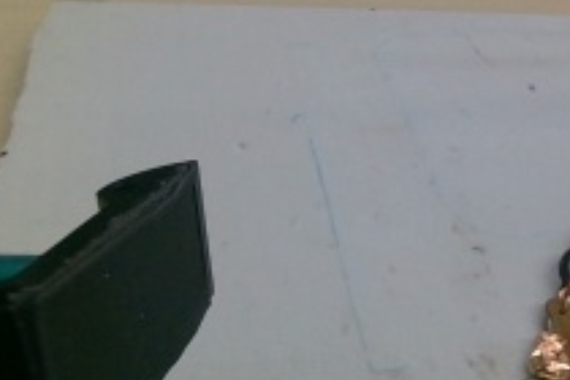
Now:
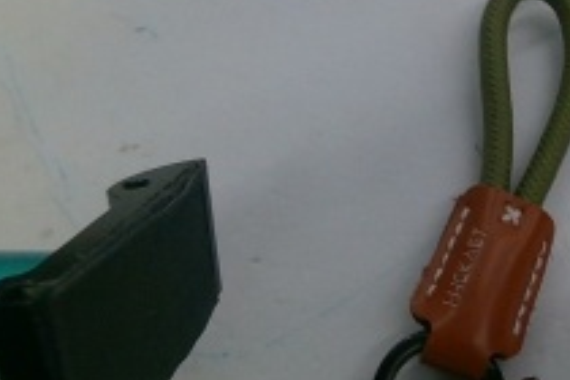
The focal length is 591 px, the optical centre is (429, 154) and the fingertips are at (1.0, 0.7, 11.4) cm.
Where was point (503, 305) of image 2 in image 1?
out of view
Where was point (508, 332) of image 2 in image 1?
out of view
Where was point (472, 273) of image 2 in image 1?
out of view
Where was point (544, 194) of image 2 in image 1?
out of view
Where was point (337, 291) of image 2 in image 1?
[543, 229]
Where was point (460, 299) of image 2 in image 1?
out of view
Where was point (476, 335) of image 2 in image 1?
out of view
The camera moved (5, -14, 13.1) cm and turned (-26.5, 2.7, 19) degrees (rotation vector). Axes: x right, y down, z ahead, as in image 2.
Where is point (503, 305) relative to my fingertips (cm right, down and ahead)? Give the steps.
In image 1: out of view, so can't triangulate
Depth by eye: about 12.2 cm
Right of the camera = (x - centre x) * depth / focal length = (503 - 429) * 12.2 / 591 = 1.5 cm
Down from the camera = (y - centre y) * depth / focal length = (305 - 154) * 12.2 / 591 = 3.1 cm
Offset = (right, down, depth) - fingertips = (1.5, 3.1, 12.2) - (1.0, 0.7, 11.4) = (0.5, 2.4, 0.8) cm
Between the fingers? no
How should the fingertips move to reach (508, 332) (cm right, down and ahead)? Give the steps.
In image 1: out of view, so can't triangulate
Depth by eye: about 12.1 cm
Right of the camera = (x - centre x) * depth / focal length = (508 - 429) * 12.1 / 591 = 1.6 cm
Down from the camera = (y - centre y) * depth / focal length = (332 - 154) * 12.1 / 591 = 3.6 cm
Offset = (right, down, depth) - fingertips = (1.6, 3.6, 12.1) - (1.0, 0.7, 11.4) = (0.6, 2.9, 0.7) cm
Between the fingers? no
